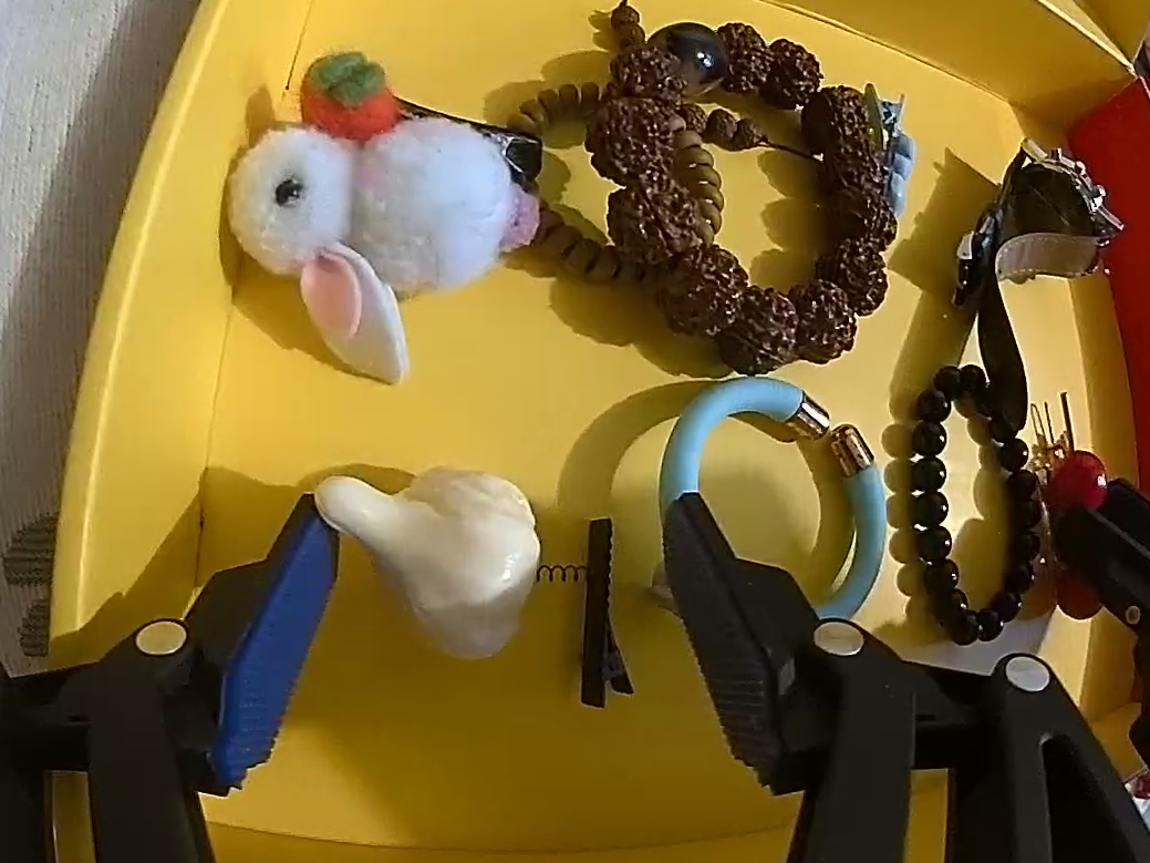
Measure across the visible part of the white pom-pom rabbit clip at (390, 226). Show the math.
Real span ~ 4.6 cm
Opposite edges: (283, 128), (455, 286)
Apparent span = sqrt((455 - 283)**2 + (286 - 128)**2) = 234 px
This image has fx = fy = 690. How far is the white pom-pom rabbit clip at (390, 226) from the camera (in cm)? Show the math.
Distance from the camera = focal length * real span / apparent span = 690 * 4.6 / 234 = 13.6 cm
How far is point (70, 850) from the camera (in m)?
0.061
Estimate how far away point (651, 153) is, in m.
0.139
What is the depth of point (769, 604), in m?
0.081
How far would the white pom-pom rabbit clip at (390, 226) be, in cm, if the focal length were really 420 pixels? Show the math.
Distance from the camera = focal length * real span / apparent span = 420 * 4.6 / 234 = 8.3 cm
